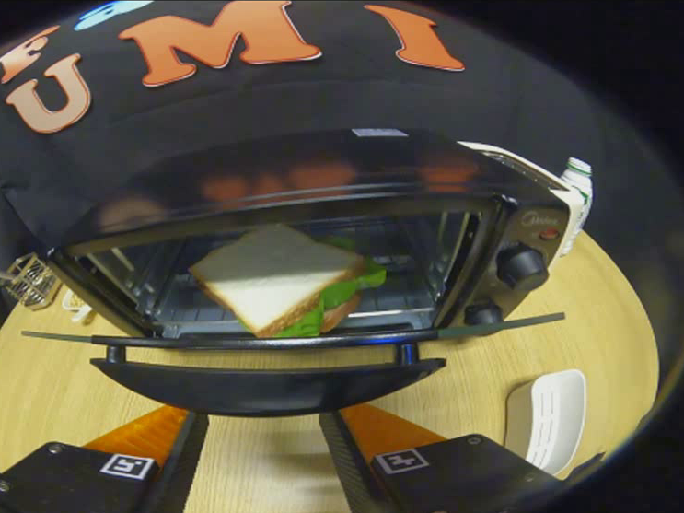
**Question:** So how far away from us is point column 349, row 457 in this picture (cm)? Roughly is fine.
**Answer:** 8

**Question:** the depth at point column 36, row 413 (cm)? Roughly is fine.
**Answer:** 19

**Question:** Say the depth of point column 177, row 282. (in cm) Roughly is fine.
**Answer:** 29

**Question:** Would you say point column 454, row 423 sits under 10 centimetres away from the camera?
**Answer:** no

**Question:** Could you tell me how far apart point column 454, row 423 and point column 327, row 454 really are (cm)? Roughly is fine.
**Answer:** 11

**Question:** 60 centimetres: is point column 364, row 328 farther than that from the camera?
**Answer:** no

